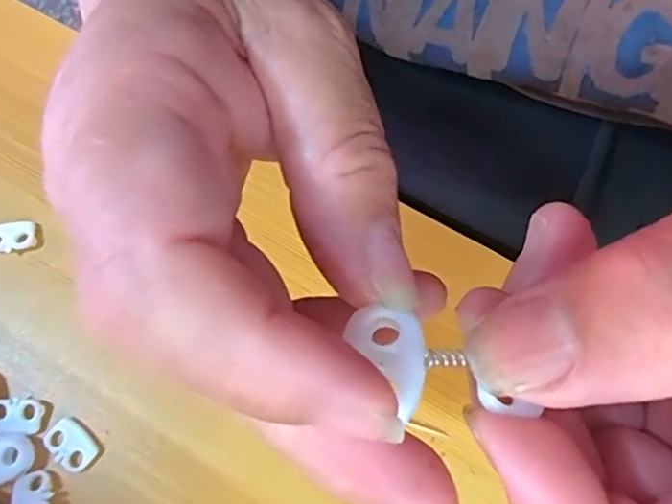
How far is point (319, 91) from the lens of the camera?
4.16 inches

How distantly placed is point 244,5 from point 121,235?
0.190 ft

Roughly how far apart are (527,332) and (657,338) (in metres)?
0.018

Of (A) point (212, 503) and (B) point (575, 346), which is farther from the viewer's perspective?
(A) point (212, 503)

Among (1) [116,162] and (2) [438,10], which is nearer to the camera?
(1) [116,162]

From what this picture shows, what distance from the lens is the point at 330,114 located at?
10.4 centimetres

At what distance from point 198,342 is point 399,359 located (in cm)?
3.7

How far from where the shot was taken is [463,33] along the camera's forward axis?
0.562 feet

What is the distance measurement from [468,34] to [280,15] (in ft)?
0.265

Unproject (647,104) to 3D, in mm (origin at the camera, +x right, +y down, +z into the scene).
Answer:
(84, -40, 155)

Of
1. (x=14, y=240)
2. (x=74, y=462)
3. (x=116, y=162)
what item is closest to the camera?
(x=116, y=162)

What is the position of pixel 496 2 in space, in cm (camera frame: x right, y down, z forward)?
(4.6, -7.2, 16.6)

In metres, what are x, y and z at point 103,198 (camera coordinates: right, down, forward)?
(-0.031, -0.007, 0.076)

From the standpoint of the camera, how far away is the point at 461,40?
6.77 inches

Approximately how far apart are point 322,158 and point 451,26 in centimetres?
9.5

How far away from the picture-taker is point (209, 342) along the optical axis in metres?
0.073

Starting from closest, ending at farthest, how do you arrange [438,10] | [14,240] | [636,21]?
[636,21]
[438,10]
[14,240]

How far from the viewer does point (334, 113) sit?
10.5cm

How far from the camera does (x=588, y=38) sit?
0.154 meters

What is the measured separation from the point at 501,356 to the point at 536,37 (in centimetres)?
10.6

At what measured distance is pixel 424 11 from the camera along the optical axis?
0.177 metres

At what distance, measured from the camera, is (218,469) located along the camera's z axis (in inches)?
7.92
